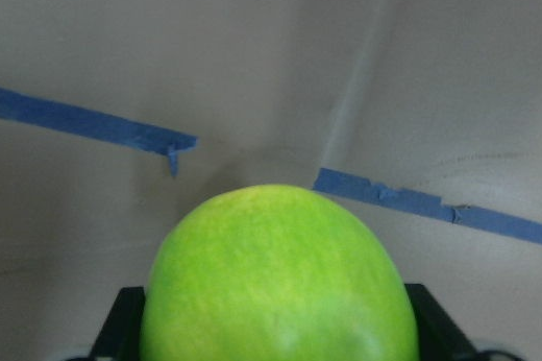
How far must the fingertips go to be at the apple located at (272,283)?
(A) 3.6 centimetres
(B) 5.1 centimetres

A

